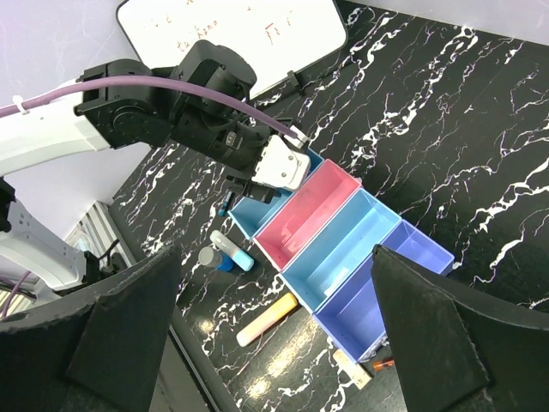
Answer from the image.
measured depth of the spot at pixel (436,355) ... 0.089 m
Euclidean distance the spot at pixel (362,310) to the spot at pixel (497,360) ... 0.422 m
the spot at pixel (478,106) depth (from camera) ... 0.497 m
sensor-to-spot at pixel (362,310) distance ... 0.465 m
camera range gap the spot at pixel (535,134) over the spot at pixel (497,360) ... 0.380 m
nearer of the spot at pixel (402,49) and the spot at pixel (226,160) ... the spot at pixel (226,160)
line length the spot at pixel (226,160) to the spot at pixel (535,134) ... 0.413 m
